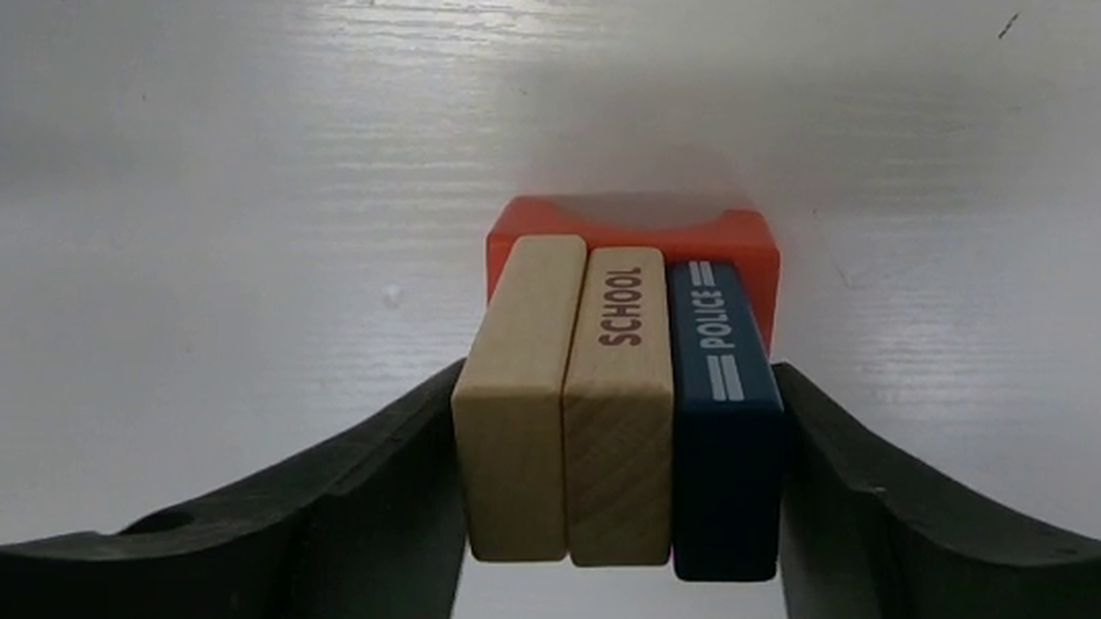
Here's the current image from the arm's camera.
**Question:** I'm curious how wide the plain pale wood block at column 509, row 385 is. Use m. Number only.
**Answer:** 0.014

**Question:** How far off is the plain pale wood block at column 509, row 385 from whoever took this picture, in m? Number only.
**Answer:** 0.107

